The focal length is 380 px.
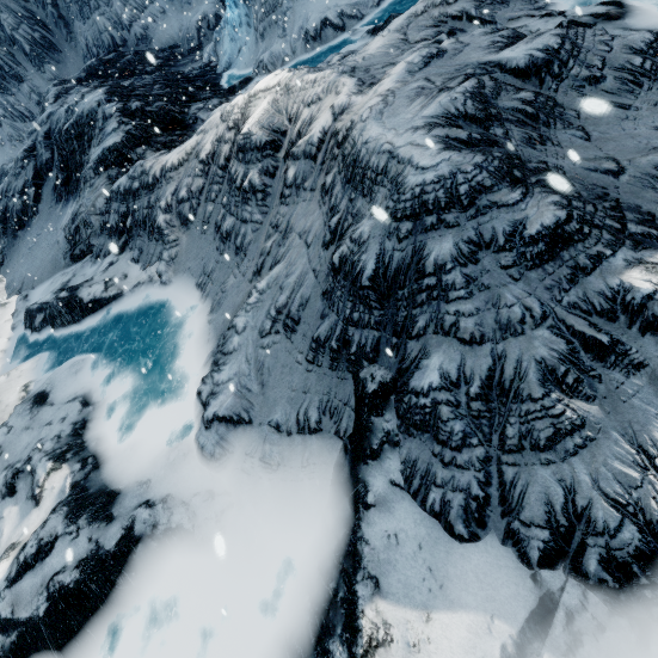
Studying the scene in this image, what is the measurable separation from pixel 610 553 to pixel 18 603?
580 cm

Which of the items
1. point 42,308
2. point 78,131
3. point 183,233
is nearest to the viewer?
point 183,233

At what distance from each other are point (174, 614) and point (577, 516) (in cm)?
386

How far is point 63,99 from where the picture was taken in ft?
55.8

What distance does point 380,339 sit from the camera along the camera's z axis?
3.57 m

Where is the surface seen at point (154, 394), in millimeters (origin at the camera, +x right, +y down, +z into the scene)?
(-2843, 1050, 6257)

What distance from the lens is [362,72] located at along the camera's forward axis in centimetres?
566

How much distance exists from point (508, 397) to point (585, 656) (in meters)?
1.55

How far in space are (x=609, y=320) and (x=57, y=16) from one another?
1358 inches

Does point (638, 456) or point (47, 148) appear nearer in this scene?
point (638, 456)

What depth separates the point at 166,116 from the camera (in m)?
11.1

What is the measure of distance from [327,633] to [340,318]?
2.54 m

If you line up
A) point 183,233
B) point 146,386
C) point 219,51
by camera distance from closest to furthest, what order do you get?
point 146,386, point 183,233, point 219,51

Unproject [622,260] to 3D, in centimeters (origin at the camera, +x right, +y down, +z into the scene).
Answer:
(212, -50, 276)

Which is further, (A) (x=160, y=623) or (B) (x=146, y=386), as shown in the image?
(B) (x=146, y=386)

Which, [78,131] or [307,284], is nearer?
[307,284]

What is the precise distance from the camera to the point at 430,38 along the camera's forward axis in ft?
21.6

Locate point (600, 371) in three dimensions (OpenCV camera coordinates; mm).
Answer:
(1869, 288, 2682)

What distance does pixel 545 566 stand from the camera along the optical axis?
2.61 m

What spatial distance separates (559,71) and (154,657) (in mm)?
7275

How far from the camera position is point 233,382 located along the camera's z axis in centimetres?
476

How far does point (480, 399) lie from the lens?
9.57 ft

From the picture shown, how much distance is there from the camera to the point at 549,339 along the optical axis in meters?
2.76
